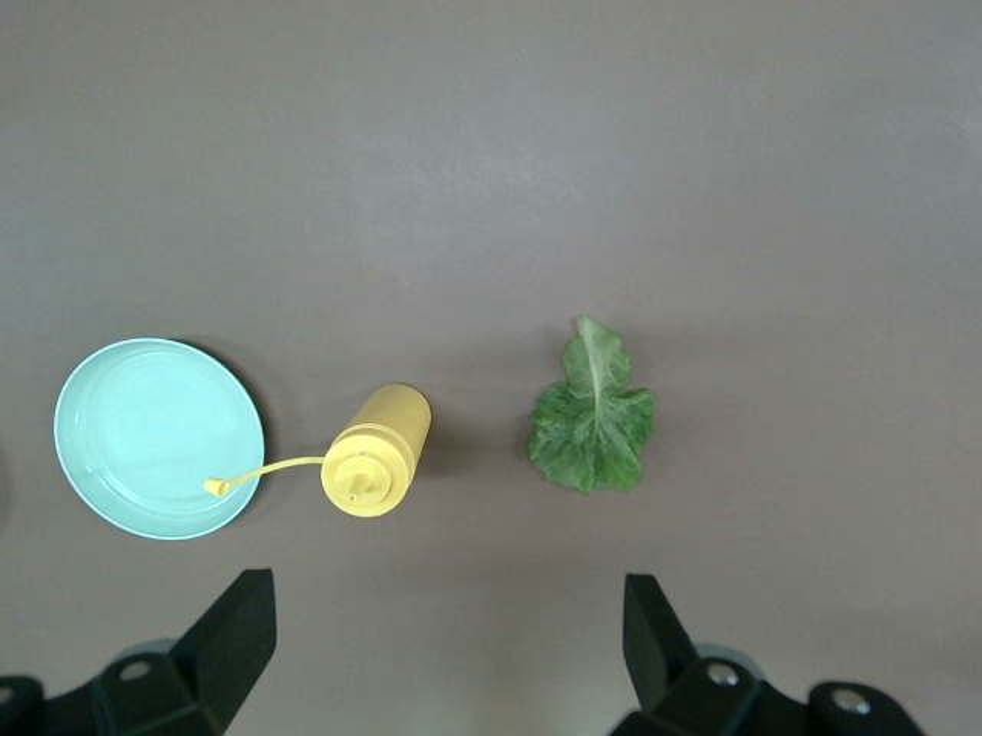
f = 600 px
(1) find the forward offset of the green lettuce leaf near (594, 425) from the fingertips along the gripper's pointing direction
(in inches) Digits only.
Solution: 15.3
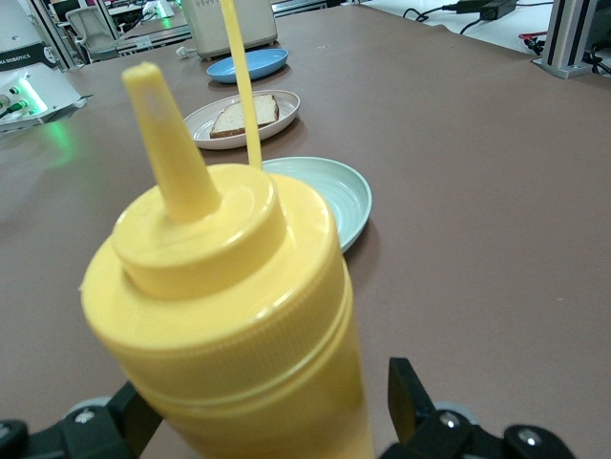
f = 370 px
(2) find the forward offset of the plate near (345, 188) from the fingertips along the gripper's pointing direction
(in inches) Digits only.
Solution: 8.8
